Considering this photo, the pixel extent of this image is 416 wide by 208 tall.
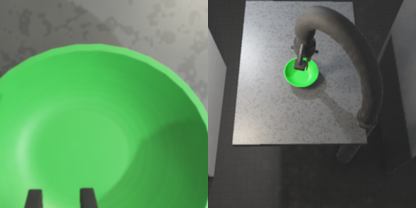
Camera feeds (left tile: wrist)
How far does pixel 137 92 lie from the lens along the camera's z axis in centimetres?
17.8

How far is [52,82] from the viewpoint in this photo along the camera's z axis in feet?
0.557

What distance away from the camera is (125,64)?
160 millimetres

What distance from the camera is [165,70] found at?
0.154m

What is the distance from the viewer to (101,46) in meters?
0.148

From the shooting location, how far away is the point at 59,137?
0.620 feet

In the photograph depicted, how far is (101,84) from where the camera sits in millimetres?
178
